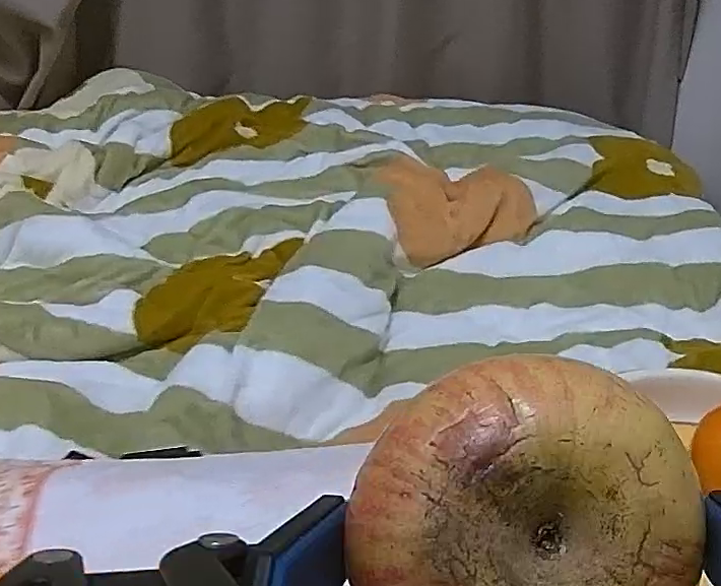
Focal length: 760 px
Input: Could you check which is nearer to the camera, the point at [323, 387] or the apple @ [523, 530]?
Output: The apple @ [523, 530]
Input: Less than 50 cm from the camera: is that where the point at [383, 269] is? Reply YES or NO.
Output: NO
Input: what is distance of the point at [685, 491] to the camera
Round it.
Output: 12 cm
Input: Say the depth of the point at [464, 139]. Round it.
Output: 118 cm
